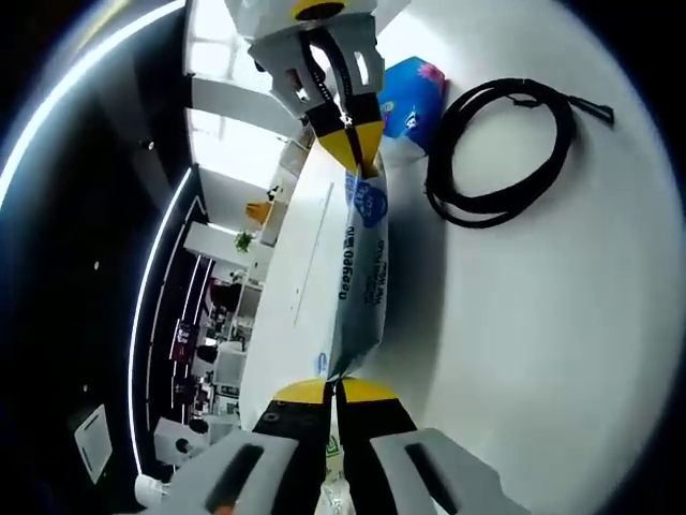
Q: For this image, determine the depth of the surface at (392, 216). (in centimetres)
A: 21.3 cm
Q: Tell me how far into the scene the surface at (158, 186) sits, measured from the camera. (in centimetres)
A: 274.7 cm
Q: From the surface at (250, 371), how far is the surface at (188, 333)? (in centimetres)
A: 297.3 cm
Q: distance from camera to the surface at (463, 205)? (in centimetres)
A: 12.3 cm
